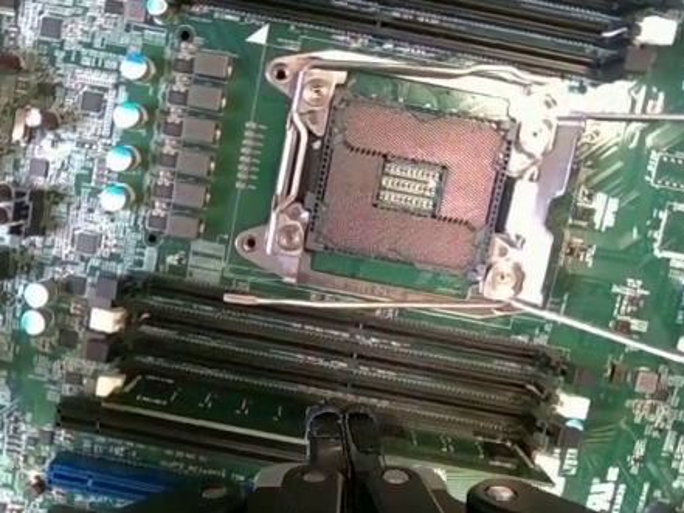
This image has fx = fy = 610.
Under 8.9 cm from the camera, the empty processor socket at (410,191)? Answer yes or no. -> No.
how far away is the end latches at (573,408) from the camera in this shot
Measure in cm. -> 19.4
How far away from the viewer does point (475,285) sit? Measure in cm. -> 20.3
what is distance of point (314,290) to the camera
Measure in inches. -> 7.9
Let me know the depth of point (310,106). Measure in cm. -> 19.0
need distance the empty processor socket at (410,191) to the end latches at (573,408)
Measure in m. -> 0.084
